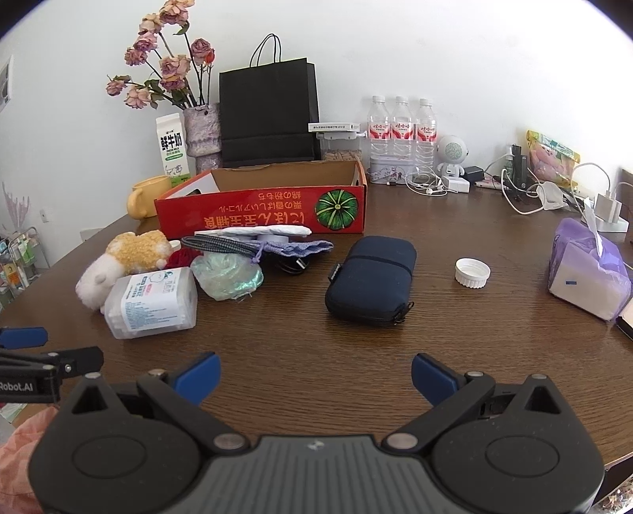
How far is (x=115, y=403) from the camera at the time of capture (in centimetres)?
6.0

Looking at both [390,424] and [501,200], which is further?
[501,200]

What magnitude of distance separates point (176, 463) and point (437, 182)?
2.344 feet

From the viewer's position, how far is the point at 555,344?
0.665ft

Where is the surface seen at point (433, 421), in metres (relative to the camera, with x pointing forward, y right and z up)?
(0.062, 0.028, -0.033)

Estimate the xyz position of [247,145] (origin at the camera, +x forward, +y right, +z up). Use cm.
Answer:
(69.9, -18.3, 37.0)

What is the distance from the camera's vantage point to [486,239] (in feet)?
1.276

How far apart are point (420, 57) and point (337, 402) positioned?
0.839 m

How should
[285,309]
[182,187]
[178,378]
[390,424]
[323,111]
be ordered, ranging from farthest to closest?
[323,111] > [182,187] > [285,309] > [390,424] > [178,378]

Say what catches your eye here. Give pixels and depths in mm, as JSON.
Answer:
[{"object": "white wall", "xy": [455, 59], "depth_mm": 557}, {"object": "dark zip pouch", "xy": [372, 277], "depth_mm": 261}]

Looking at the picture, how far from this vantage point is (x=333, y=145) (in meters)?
0.660

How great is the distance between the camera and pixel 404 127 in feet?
2.164

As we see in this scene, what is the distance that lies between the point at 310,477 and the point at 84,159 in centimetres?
145.7

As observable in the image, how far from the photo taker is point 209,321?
26.2 cm

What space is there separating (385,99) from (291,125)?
0.264m

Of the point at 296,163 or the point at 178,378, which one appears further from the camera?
the point at 296,163

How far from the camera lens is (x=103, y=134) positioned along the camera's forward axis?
2.720ft

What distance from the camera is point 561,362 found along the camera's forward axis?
185 millimetres
